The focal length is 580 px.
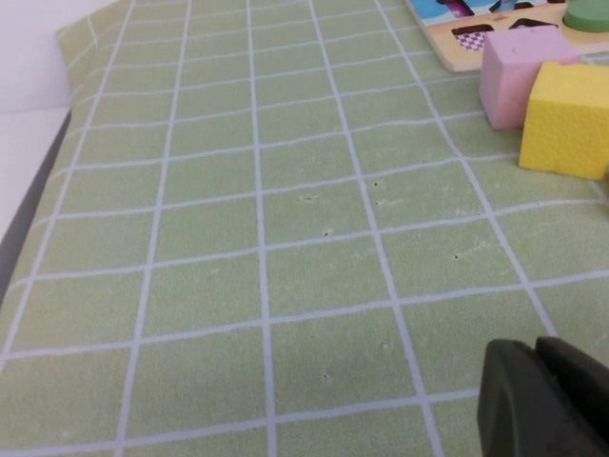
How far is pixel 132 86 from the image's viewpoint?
1.242 feet

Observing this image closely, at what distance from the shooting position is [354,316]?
0.213 metres

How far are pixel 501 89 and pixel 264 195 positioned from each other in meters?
0.125

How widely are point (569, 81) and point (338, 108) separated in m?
0.124

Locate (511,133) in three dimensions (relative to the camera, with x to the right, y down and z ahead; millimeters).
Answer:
(102, -50, 292)

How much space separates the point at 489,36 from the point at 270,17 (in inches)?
8.11

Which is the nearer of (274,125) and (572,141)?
(572,141)

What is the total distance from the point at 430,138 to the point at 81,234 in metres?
0.176

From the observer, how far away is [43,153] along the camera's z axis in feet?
1.590

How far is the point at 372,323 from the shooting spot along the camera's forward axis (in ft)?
0.688

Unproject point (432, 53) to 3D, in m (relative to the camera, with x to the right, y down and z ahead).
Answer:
(0.079, -0.114, 0.368)

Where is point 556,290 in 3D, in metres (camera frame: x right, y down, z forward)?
(0.091, 0.021, 0.213)

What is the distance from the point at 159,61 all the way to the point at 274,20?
0.096 metres

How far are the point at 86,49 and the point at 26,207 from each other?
0.508 feet

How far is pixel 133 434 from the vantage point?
7.30 inches

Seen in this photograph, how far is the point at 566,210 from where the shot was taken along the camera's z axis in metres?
0.244

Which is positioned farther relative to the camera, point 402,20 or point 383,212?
point 402,20

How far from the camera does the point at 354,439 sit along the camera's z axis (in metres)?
0.177

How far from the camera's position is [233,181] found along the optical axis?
0.287 m

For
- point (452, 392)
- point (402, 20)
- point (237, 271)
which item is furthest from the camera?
point (402, 20)

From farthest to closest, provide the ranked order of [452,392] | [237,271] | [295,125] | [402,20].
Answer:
[402,20], [295,125], [237,271], [452,392]

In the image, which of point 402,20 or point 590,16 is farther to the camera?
point 402,20

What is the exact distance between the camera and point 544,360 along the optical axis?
0.102 metres
